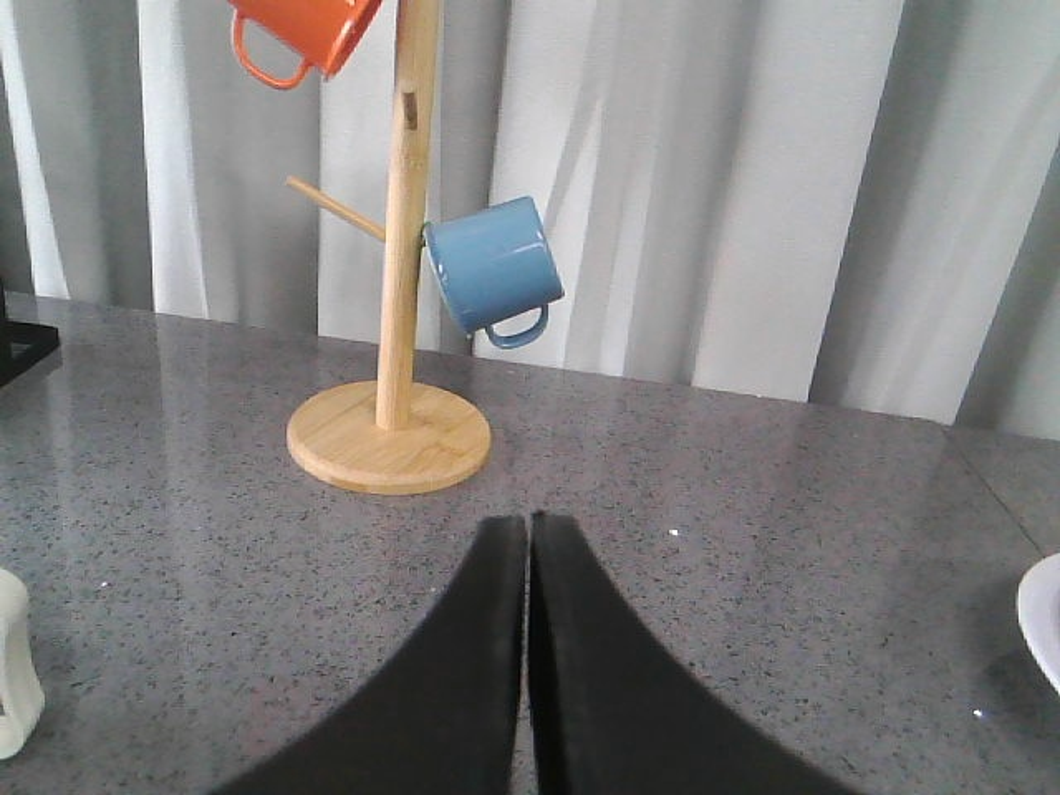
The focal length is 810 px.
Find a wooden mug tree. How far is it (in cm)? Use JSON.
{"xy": [391, 434], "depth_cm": 52.5}
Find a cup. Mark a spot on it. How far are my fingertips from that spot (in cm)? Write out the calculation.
Where the fingertips would meet: at (541, 600), depth: about 11.7 cm
Cup: at (491, 257), depth: about 46.5 cm
Forward = object depth - fingertip depth = 46.5 - 11.7 = 34.8 cm
Right of the fingertips: about -2.7 cm
Down from the fingertips: about -10.2 cm
Distance = sqrt(forward^2 + right^2 + down^2) = sqrt(34.8^2 + (-2.7)^2 + (-10.2)^2) = 36.4 cm
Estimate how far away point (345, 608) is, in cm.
39.7
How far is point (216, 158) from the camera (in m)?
0.636
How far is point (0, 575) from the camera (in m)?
0.274
